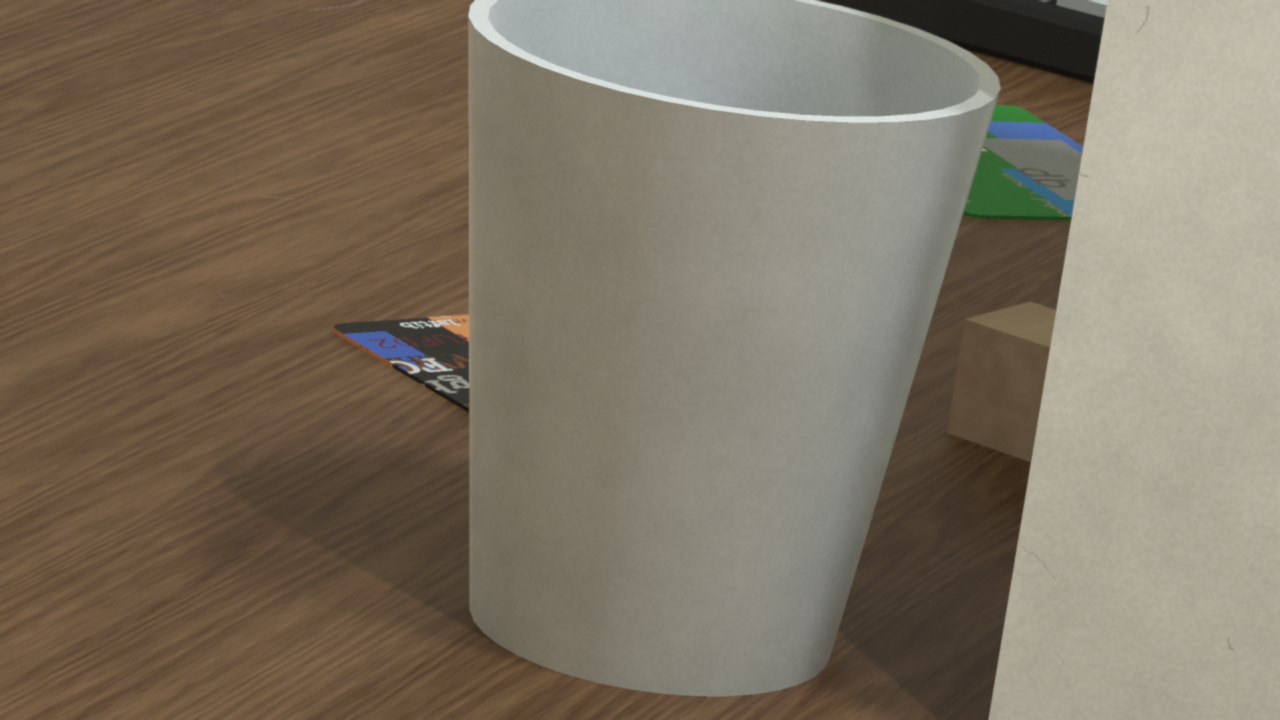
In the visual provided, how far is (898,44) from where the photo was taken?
863mm

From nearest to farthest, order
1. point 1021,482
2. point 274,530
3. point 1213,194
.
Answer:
point 1213,194, point 274,530, point 1021,482

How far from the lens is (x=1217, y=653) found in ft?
2.674

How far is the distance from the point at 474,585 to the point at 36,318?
0.503ft

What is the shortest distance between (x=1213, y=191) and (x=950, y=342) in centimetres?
24.5

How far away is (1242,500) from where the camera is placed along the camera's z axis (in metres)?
0.808

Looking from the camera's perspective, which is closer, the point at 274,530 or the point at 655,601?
the point at 655,601

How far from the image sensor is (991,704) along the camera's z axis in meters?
0.825

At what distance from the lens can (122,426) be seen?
3.031ft

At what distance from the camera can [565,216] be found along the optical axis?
81.2 centimetres

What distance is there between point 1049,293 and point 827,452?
26.2 cm

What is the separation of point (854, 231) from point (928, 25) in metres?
0.471

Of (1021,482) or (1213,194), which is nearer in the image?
(1213,194)

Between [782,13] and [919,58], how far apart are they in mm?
26

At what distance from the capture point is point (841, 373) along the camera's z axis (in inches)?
32.32

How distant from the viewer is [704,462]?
82.0 centimetres

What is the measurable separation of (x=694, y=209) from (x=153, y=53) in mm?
384

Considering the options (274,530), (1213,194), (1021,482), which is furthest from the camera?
(1021,482)

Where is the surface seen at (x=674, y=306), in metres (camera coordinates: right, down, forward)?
(0.005, -0.008, 0.809)

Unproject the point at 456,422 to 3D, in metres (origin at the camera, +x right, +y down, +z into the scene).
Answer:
(-0.032, 0.011, 0.951)

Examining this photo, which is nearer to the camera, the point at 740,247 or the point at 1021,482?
the point at 740,247

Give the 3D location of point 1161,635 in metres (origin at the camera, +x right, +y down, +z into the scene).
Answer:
(0.078, 0.041, 0.816)

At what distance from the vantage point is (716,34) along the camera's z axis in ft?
2.864
